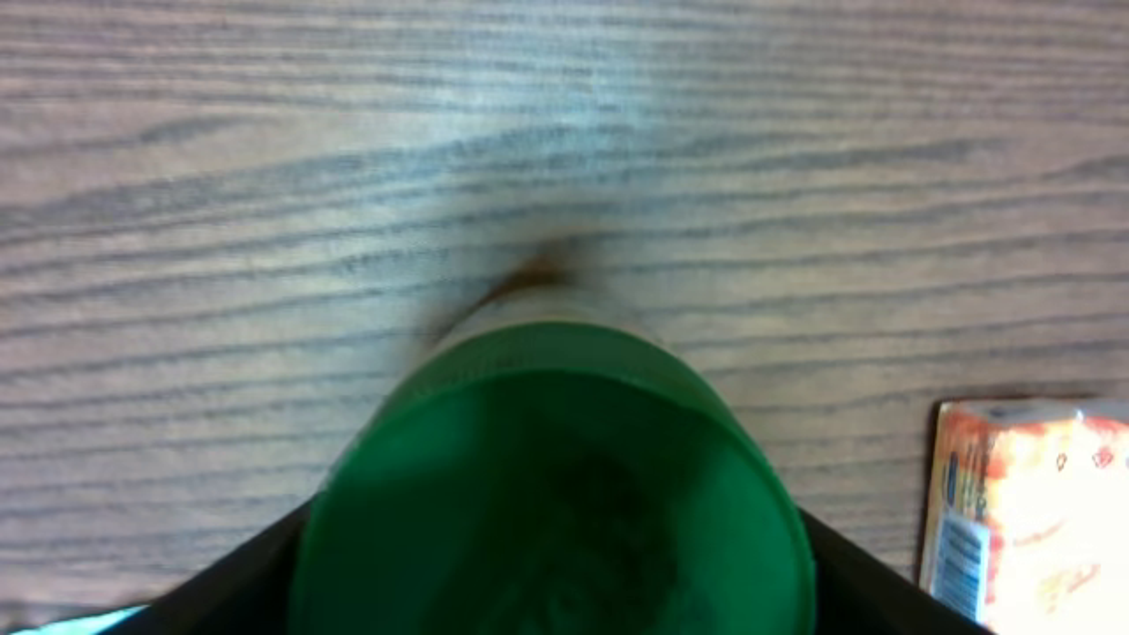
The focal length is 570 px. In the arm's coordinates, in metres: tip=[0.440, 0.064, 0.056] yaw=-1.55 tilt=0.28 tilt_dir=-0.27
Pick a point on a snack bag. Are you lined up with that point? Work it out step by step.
Snack bag: pixel (1025, 563)
Going straight down, the gripper lands at: (542, 410)
Error right in the picture: about 0.119 m
Error up in the picture: about -0.034 m
Picture right, in the arm's axes = (cos(yaw), sin(yaw)) = (cos(-1.55), sin(-1.55)) = (0.021, -1.000)
Picture up, in the arm's axes = (-sin(yaw), cos(yaw)) = (1.000, 0.021)
Move = error right * picture right + error up * picture up = 0.119 * (0.021, -1.000) + (-0.034) * (1.000, 0.021) = (-0.032, -0.120) m
Target = tip + move = (0.440, 0.064) + (-0.032, -0.120) = (0.408, -0.056) m
Length of the move = sqrt((-0.032)^2 + (-0.120)^2) = 0.124 m
Lined up (within 0.02 m)? 0.124 >= 0.02, so no
